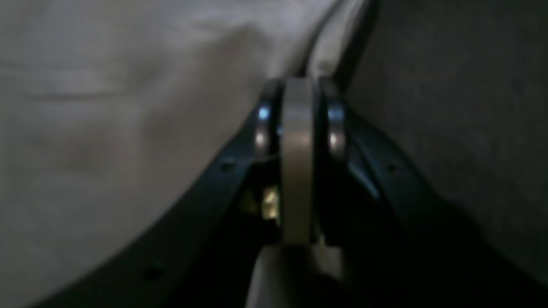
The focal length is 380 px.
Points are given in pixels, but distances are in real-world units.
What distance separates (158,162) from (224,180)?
57mm

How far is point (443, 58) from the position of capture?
11.7cm

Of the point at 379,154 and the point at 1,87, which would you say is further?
the point at 1,87

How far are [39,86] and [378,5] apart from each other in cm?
12.2

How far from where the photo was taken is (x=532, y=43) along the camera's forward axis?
11.0 centimetres

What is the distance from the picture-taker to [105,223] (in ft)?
0.45

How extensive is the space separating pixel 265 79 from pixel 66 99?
0.07 meters

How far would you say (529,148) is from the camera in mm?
111

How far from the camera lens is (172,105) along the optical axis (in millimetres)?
130

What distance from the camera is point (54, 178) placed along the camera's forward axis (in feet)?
0.47

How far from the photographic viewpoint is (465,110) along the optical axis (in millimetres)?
115

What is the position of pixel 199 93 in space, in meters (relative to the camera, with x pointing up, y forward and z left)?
(0.020, 0.128, 0.024)

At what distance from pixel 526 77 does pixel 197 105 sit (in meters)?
0.10

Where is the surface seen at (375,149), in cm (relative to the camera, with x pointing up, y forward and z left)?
(0.1, 8.5, -2.3)

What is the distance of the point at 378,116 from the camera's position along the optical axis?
0.400ft

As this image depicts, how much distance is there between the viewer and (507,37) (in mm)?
112

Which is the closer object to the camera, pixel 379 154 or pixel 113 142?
pixel 379 154

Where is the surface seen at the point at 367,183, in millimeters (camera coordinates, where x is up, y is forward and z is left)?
(-6, 78, -20)

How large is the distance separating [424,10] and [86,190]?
129 millimetres

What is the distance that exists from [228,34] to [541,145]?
104 millimetres
